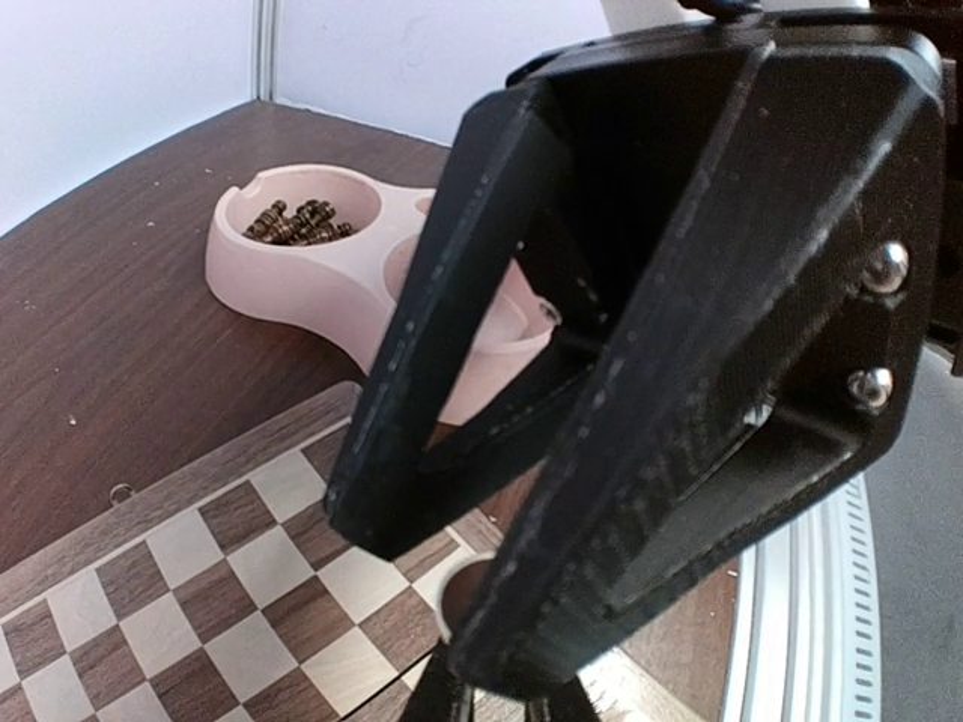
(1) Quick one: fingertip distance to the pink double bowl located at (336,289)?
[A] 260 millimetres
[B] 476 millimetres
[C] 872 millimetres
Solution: [A] 260 millimetres
